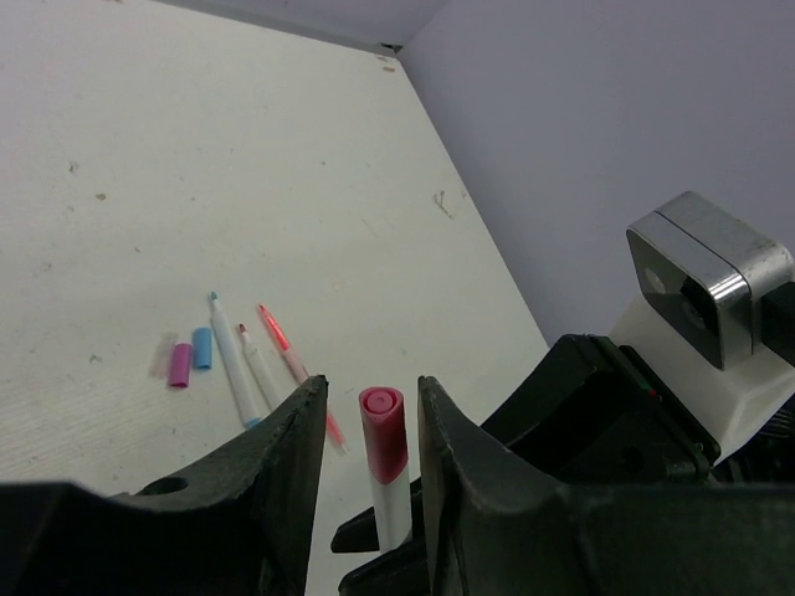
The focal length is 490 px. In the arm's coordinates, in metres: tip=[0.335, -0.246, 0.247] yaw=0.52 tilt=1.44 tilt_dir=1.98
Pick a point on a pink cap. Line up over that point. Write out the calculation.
Pink cap: pixel (379, 404)
Spot straight below the gripper: (142, 493)
Error right in the picture ≈ -0.006 m (as if seen from straight overhead; perspective puts the point's pixel right of the landing spot)
Error up in the picture ≈ -0.012 m (as if seen from straight overhead; perspective puts the point's pixel above the landing spot)
Picture right, in the arm's axes = (cos(yaw), sin(yaw)) = (cos(0.52), sin(0.52)) = (0.868, 0.497)
Picture up, in the arm's axes = (-sin(yaw), cos(yaw)) = (-0.497, 0.868)
Move = error right · picture right + error up · picture up = -0.006 · (0.868, 0.497) + (-0.012) · (-0.497, 0.868) = (0.001, -0.013) m
Target = tip + move = (0.335, -0.246) + (0.001, -0.013) = (0.336, -0.259) m
Length of the move = √(0.001² + (-0.013)²) = 0.013 m
Lined up already (within 0.02 m)? 0.013 < 0.02, so yes
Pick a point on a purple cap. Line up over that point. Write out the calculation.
Purple cap: pixel (180, 356)
Spot straight below the gripper: (142, 493)
Error right in the picture ≈ 0.000 m
Error up in the picture ≈ 0.091 m
Picture right, in the arm's axes = (cos(yaw), sin(yaw)) = (cos(0.52), sin(0.52)) = (0.868, 0.497)
Picture up, in the arm's axes = (-sin(yaw), cos(yaw)) = (-0.497, 0.868)
Move = error right · picture right + error up · picture up = 0.000 · (0.868, 0.497) + 0.091 · (-0.497, 0.868) = (-0.045, 0.079) m
Target = tip + move = (0.335, -0.246) + (-0.045, 0.079) = (0.290, -0.167) m
Length of the move = √((-0.045)² + 0.079²) = 0.091 m
Lined up already (within 0.02 m)? 0.091 ≥ 0.02, so no
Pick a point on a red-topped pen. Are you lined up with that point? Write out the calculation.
Red-topped pen: pixel (291, 356)
Spot straight below the gripper: (142, 493)
Error right in the picture ≈ 0.088 m
Error up in the picture ≈ 0.120 m
Picture right, in the arm's axes = (cos(yaw), sin(yaw)) = (cos(0.52), sin(0.52)) = (0.868, 0.497)
Picture up, in the arm's axes = (-sin(yaw), cos(yaw)) = (-0.497, 0.868)
Move = error right · picture right + error up · picture up = 0.088 · (0.868, 0.497) + 0.120 · (-0.497, 0.868) = (0.017, 0.148) m
Target = tip + move = (0.335, -0.246) + (0.017, 0.148) = (0.352, -0.098) m
Length of the move = √(0.017² + 0.148²) = 0.149 m
Lined up (within 0.02 m)? 0.149 ≥ 0.02, so no
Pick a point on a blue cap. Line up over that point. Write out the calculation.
Blue cap: pixel (203, 335)
Spot straight below the gripper: (142, 493)
Error right in the picture ≈ 0.012 m
Error up in the picture ≈ 0.113 m
Picture right, in the arm's axes = (cos(yaw), sin(yaw)) = (cos(0.52), sin(0.52)) = (0.868, 0.497)
Picture up, in the arm's axes = (-sin(yaw), cos(yaw)) = (-0.497, 0.868)
Move = error right · picture right + error up · picture up = 0.012 · (0.868, 0.497) + 0.113 · (-0.497, 0.868) = (-0.046, 0.104) m
Target = tip + move = (0.335, -0.246) + (-0.046, 0.104) = (0.289, -0.142) m
Length of the move = √((-0.046)² + 0.104²) = 0.114 m
Lined up already (within 0.02 m)? 0.114 ≥ 0.02, so no
